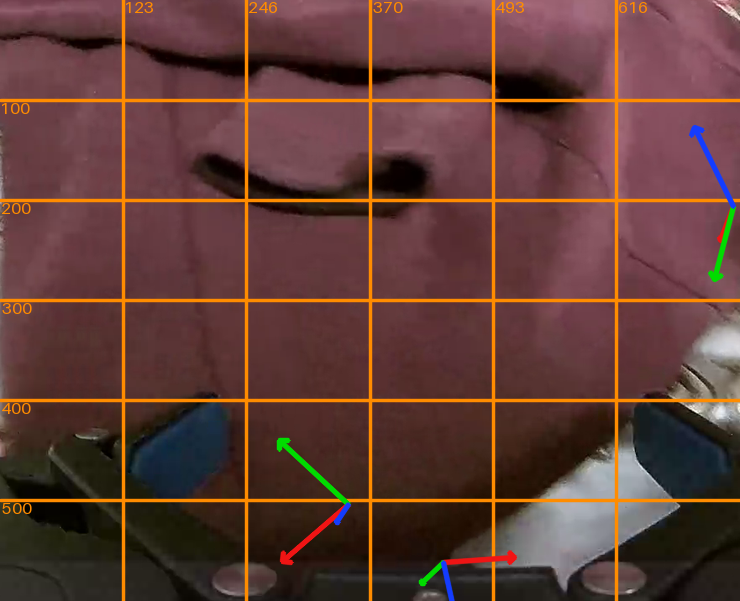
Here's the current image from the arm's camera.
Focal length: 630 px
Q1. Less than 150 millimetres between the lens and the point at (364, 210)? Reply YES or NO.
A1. NO.

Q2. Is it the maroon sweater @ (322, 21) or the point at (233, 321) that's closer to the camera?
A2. point at (233, 321)

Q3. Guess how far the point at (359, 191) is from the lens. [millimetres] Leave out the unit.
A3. 200

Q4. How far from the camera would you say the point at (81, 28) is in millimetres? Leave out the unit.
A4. 213

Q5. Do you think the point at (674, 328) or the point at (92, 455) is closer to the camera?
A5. point at (92, 455)

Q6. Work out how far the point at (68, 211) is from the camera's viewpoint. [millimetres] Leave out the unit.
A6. 184

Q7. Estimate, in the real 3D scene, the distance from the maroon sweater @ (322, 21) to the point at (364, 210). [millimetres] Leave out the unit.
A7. 78

